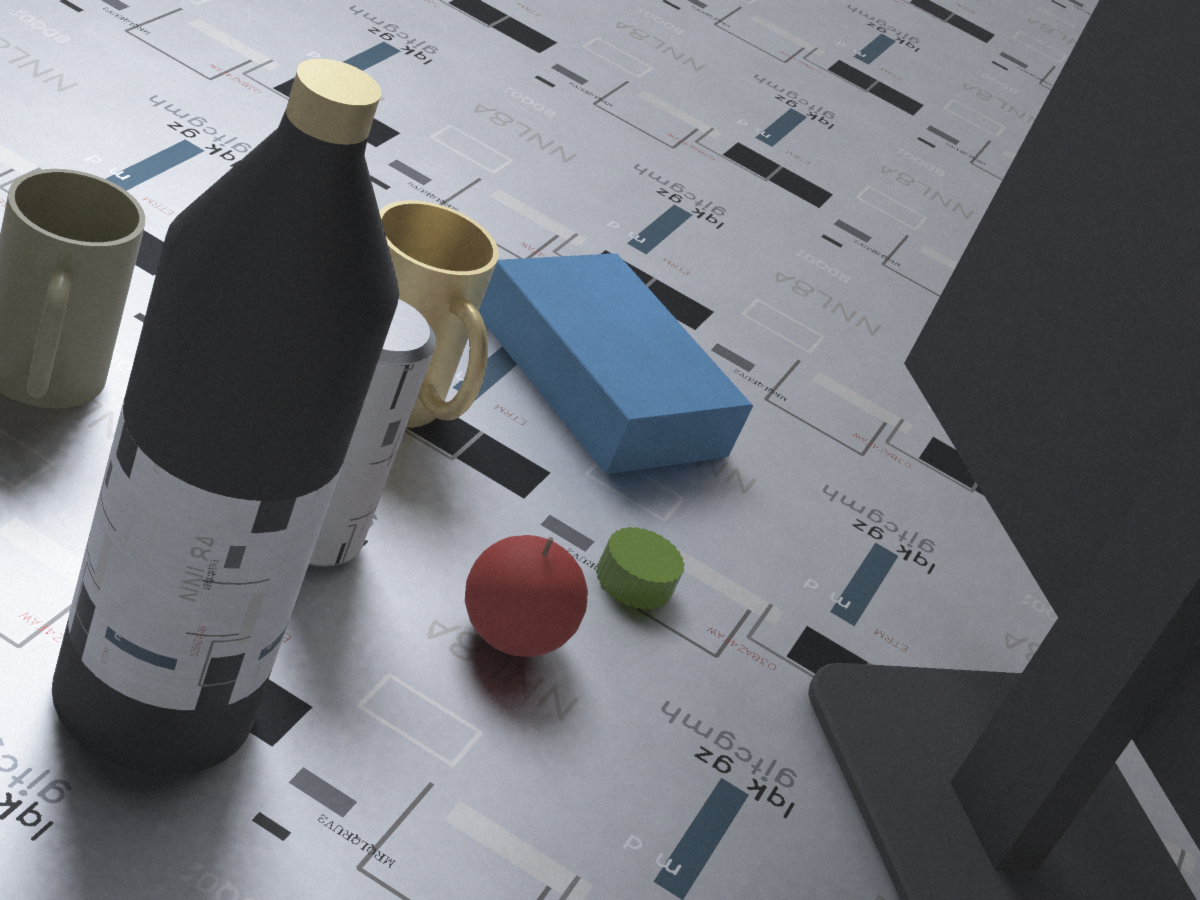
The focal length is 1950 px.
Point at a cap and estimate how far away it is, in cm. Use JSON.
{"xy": [640, 568], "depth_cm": 100.8}
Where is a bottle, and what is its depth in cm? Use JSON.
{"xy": [230, 438], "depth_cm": 71.4}
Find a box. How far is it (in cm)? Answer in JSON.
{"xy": [613, 362], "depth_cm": 111.3}
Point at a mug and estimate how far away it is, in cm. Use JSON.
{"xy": [63, 284], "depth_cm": 91.4}
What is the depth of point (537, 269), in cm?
116.4
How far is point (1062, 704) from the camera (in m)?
0.901
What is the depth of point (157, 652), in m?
0.776
